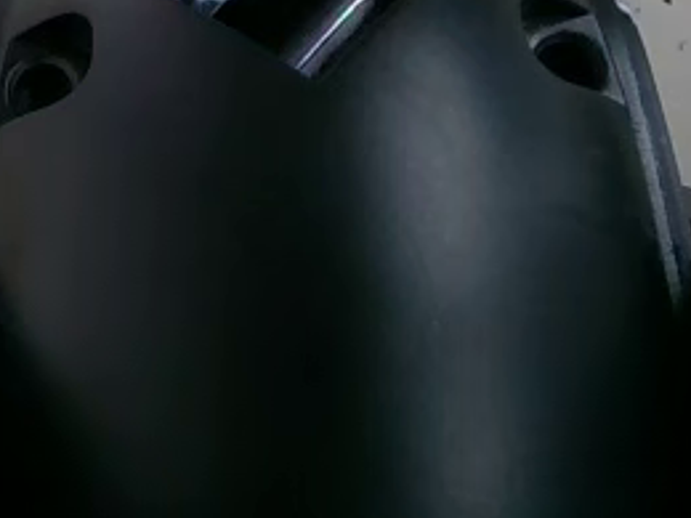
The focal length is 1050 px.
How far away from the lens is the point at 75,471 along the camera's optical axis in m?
0.07

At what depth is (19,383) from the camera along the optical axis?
73 mm

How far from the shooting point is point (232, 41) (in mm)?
82

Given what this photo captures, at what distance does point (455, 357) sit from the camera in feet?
0.25

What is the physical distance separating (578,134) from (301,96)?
0.072ft

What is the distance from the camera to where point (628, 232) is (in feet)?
0.27

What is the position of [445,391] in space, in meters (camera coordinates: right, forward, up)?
(0.007, 0.076, -0.009)

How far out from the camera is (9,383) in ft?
0.24

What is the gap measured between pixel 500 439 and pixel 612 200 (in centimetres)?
2.1

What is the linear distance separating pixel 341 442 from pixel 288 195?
0.71 inches

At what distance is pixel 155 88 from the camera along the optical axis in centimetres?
8.0

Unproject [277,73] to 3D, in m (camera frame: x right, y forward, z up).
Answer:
(-0.005, 0.081, 0.015)

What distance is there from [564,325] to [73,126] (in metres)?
0.04

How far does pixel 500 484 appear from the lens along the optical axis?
0.247 feet

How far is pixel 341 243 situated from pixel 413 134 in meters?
0.01

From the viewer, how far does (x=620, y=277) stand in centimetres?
8.1

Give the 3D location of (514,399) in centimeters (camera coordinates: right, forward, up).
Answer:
(1.2, 7.7, -1.0)
